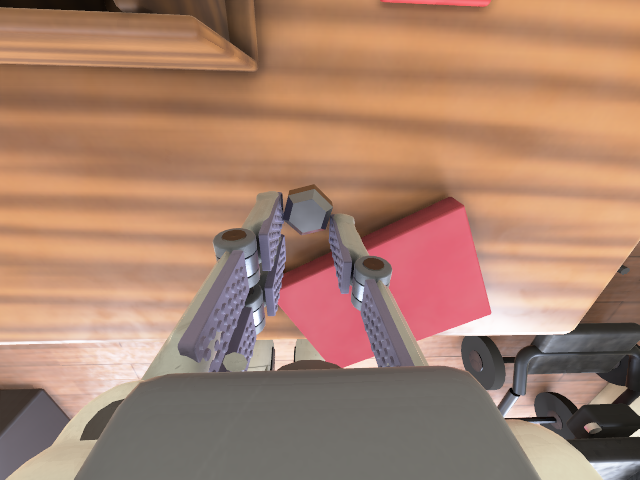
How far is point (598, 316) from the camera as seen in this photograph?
1372mm

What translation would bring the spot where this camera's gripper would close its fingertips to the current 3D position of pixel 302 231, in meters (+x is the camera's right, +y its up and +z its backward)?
(-0.003, 0.006, -0.003)

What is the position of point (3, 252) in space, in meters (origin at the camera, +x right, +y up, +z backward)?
(-0.249, -0.010, -0.198)

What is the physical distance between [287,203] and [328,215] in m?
0.02

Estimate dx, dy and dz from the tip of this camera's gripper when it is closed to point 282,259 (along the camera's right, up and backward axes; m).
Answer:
(-0.014, -0.009, -0.007)

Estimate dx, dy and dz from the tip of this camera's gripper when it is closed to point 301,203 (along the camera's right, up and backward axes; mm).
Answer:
(-3, 20, 5)

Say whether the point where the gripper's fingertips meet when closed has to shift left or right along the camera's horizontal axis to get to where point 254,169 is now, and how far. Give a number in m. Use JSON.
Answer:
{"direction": "left", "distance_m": 0.039}

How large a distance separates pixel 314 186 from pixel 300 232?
0.085 ft

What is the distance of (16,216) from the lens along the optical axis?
184 mm

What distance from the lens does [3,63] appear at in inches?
5.43

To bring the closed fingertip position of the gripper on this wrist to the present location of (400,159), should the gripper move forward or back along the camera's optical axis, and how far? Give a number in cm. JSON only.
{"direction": "forward", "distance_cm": 4.3}

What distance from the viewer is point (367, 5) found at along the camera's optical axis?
0.14 meters

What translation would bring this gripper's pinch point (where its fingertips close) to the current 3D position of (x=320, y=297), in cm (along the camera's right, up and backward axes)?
(0.7, -4.6, -7.5)

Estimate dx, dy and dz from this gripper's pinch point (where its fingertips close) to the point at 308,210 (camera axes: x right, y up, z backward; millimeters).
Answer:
(1, 17, 3)

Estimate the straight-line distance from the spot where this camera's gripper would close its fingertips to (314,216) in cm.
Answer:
1.5

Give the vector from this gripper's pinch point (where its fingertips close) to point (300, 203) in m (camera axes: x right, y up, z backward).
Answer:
(-0.003, 0.020, 0.005)

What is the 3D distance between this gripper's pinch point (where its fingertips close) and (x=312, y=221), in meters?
0.01

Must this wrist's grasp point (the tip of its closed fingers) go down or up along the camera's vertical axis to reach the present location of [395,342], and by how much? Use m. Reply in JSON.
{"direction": "down", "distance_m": 0.026}

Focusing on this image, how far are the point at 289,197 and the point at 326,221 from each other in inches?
0.93

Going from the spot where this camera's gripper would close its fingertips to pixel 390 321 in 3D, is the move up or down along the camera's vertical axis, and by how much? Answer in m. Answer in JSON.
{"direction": "down", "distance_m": 0.023}
